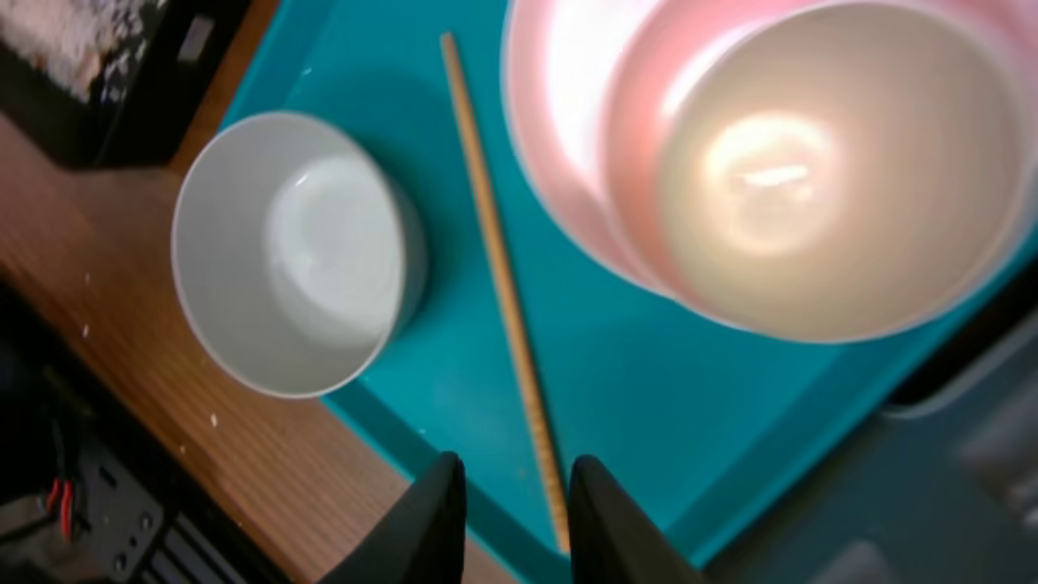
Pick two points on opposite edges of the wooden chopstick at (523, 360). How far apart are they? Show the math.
Real size ≈ 24.5 cm
Endpoints: (444, 35), (569, 550)
Size in the image = √((569 - 444)² + (550 - 35)²) = 530 px
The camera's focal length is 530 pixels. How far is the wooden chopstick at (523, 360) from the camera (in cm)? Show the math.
Depth = focal length · real size / size in the image = 530 · 24.5 / 530 = 24.5 cm
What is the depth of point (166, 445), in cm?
32.3
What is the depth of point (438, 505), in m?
0.07
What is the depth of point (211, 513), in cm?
31.6
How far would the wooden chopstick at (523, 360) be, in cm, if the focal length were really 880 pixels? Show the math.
Depth = focal length · real size / size in the image = 880 · 24.5 / 530 = 40.7 cm
